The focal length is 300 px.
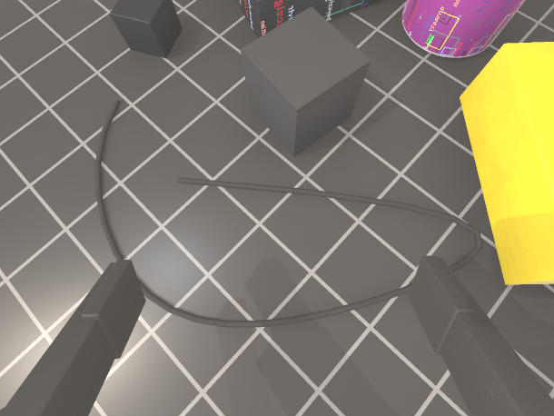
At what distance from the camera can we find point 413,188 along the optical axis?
0.592 feet

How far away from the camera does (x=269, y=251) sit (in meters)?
0.170

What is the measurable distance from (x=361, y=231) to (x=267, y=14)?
0.499ft

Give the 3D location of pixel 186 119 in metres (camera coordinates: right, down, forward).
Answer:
(-0.061, -0.059, 0.199)

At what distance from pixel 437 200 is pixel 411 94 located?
2.99 inches

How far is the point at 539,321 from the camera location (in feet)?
0.511

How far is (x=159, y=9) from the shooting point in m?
0.194

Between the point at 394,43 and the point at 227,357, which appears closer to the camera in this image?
the point at 227,357

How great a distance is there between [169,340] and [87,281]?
59 mm

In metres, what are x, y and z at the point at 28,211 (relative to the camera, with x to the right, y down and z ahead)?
(-0.152, 0.002, 0.181)

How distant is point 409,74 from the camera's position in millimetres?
207

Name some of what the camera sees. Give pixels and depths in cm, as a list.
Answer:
- block [303, 79]: 14.9 cm
- cube [147, 22]: 18.9 cm

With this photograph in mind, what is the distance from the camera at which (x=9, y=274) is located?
0.555 feet

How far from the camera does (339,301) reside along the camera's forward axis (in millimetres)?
161

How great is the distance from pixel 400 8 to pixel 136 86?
0.202 metres

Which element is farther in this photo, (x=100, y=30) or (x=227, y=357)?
(x=100, y=30)

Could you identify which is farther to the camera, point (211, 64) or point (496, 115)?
point (211, 64)

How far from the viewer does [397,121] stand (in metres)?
0.195
